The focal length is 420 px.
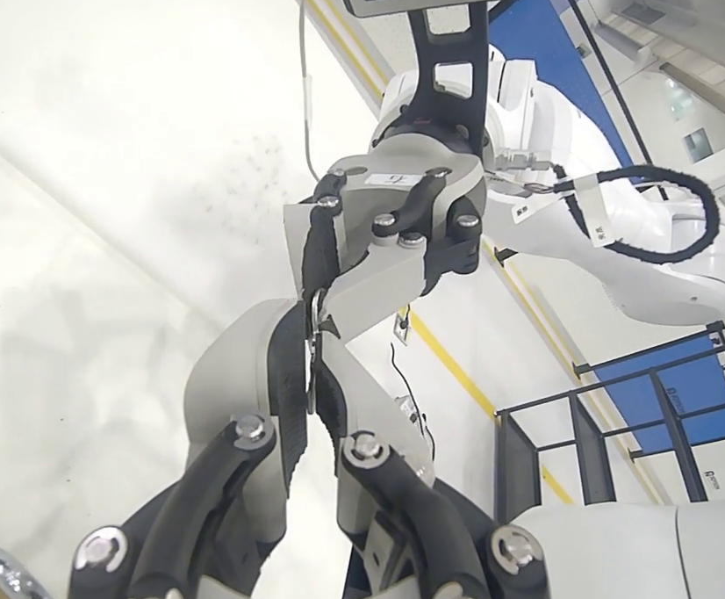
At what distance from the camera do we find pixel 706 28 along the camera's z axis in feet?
16.80

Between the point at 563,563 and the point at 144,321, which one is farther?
the point at 563,563

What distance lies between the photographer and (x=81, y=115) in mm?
231

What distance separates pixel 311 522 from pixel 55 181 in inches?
9.61

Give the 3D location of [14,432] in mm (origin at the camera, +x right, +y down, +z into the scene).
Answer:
(-138, 52, 146)

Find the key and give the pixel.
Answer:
(313, 335)

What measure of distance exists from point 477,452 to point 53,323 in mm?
2258

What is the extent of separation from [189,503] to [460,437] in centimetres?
218.0

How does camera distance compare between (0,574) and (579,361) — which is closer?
(0,574)

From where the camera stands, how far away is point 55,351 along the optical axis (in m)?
0.17

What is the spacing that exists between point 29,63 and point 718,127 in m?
6.38

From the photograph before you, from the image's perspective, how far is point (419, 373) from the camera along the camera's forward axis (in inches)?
78.78

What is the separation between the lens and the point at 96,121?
0.24 m

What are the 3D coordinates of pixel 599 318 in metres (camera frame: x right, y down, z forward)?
(2.064, 0.170, 3.833)

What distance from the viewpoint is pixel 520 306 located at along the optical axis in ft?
12.71

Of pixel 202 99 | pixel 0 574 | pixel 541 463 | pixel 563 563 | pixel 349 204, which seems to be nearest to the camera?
pixel 0 574

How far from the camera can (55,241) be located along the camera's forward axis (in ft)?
0.63

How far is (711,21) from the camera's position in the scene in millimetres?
5062
